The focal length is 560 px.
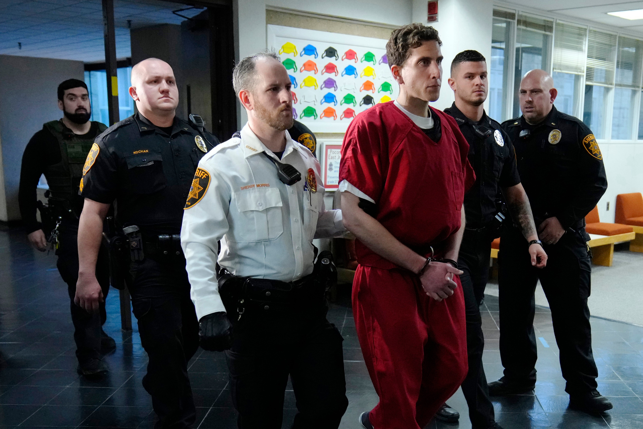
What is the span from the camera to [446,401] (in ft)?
9.70

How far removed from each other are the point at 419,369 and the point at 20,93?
1002cm

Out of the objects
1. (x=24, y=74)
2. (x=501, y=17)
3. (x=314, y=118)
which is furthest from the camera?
(x=24, y=74)

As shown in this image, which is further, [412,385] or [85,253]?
[85,253]

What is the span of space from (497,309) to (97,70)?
10.2 metres

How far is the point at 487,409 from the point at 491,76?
463cm

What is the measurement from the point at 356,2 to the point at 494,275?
3114 mm

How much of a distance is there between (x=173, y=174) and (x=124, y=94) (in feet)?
34.4

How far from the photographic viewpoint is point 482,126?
2.52 meters

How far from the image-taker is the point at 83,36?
8.69 m

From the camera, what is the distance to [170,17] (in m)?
6.77

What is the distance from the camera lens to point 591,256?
9.62 ft

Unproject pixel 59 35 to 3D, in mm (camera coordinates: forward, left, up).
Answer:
(8625, 4053, 2772)

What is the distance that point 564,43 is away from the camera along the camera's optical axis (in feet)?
23.5

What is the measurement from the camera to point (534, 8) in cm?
654

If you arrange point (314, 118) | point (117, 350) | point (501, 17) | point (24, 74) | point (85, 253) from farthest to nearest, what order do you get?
point (24, 74)
point (501, 17)
point (314, 118)
point (117, 350)
point (85, 253)

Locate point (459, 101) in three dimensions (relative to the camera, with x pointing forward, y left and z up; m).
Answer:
(2.55, -0.63, 0.52)

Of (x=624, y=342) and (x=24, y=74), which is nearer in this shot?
(x=624, y=342)

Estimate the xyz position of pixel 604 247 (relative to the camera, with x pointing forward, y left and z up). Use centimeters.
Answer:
(655, -333, -39)

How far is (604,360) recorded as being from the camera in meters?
3.55

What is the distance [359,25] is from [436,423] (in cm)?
372

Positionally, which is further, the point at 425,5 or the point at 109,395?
the point at 425,5

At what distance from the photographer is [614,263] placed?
22.1 ft
